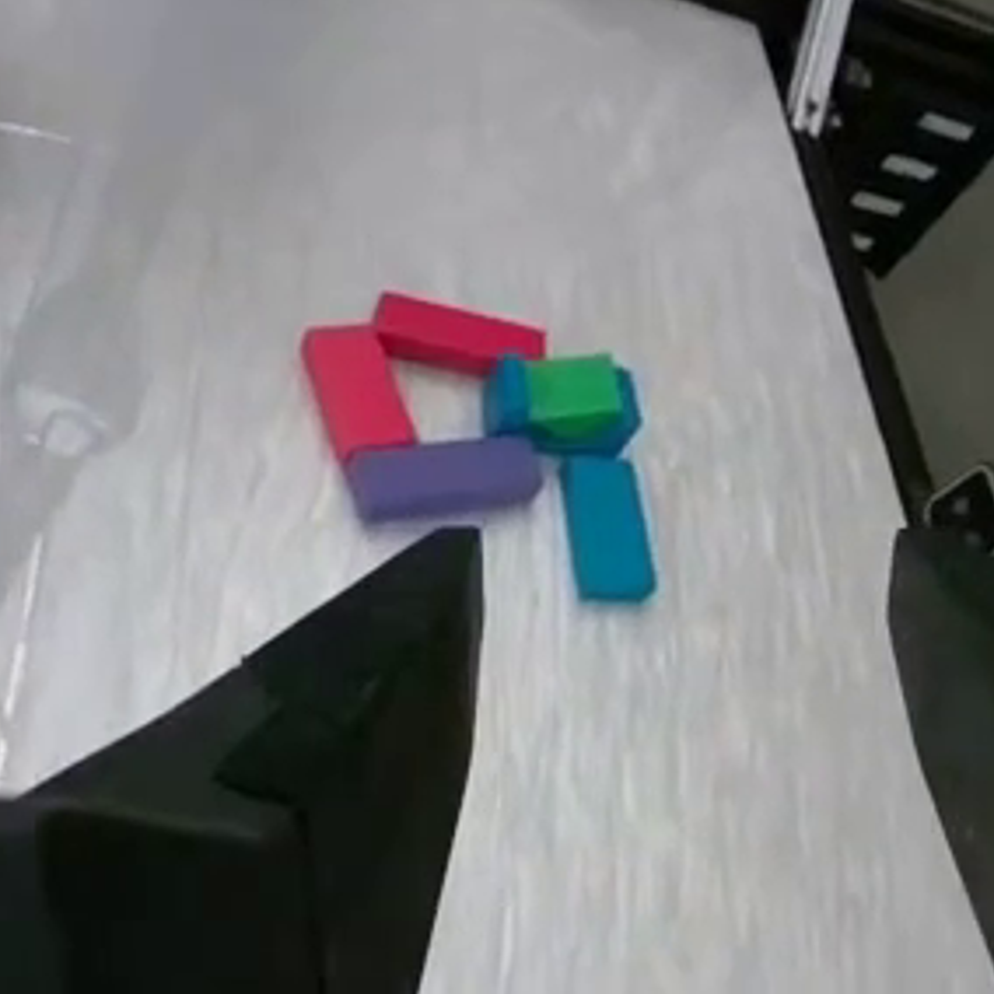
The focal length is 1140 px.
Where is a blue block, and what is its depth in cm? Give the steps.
Position in the image: (614, 561)
Endpoints: (598, 460), (618, 599)
Size in the image = √((618 - 598)² + (599 - 460)²) = 140 px
Real size ≈ 6.0 cm
Distance = focal length × real size / size in the image = 1140 × 6.0 / 140 = 48.9 cm
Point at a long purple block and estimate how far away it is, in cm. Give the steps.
Position in the image: (425, 481)
Endpoints: (352, 488), (540, 469)
Size in the image = √((540 - 352)² + (488 - 469)²) = 189 px
Real size ≈ 7.7 cm
Distance = focal length × real size / size in the image = 1140 × 7.7 / 189 = 46.4 cm
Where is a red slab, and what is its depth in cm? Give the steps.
Position in the image: (435, 334)
Endpoints: (377, 320), (536, 359)
Size in the image = √((536 - 377)² + (359 - 320)²) = 164 px
Real size ≈ 6.9 cm
Distance = focal length × real size / size in the image = 1140 × 6.9 / 164 = 48.0 cm
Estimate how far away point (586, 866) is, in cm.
38.8
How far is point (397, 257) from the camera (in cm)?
52.6
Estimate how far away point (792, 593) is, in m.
0.495
